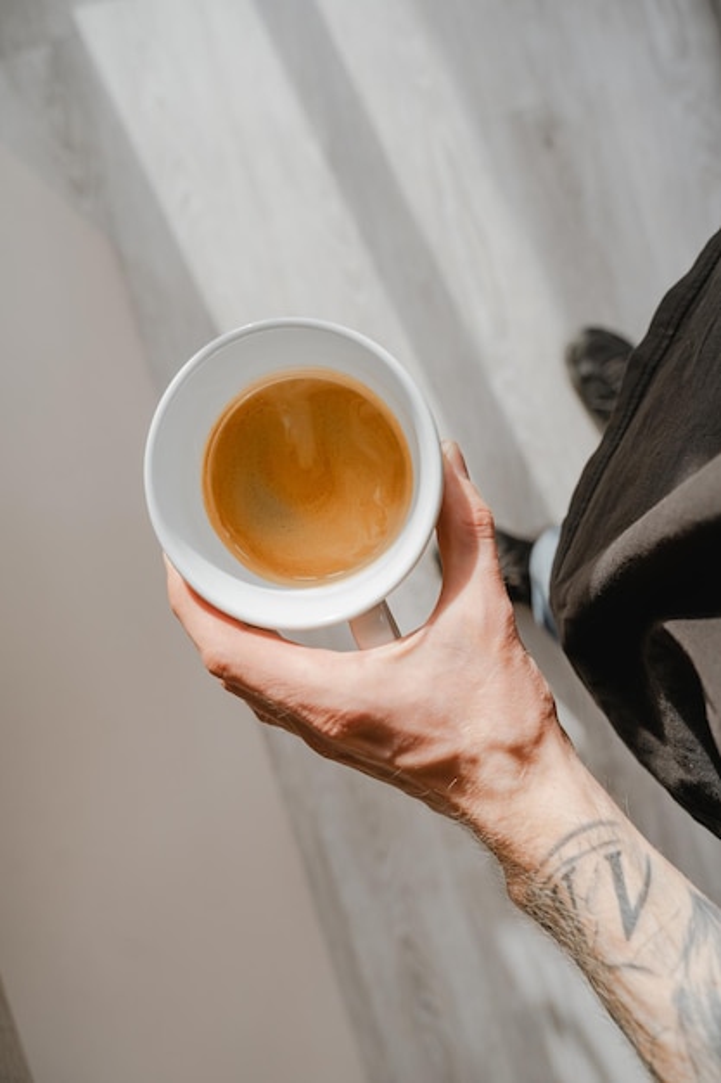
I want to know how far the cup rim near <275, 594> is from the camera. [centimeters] 35.7 centimetres
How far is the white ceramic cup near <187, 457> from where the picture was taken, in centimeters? 35.9 centimetres
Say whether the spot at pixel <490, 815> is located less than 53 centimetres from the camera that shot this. Yes
